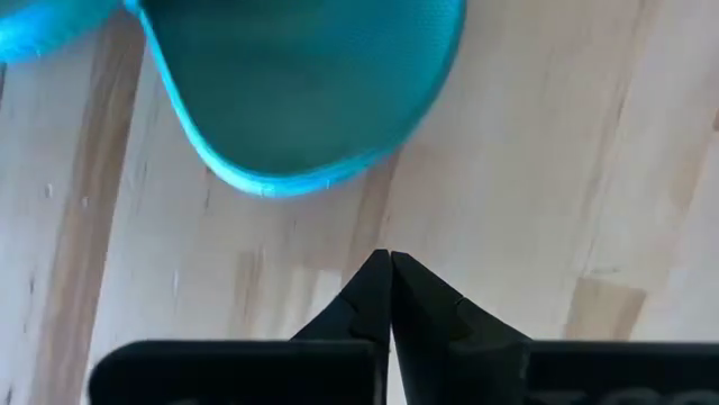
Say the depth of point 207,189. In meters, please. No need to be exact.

About 0.14 m

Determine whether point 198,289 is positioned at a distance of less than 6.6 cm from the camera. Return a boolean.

False

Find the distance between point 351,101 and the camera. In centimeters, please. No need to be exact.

About 13 cm

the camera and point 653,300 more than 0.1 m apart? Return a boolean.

True

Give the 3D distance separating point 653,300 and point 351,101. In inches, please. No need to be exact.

About 6 in

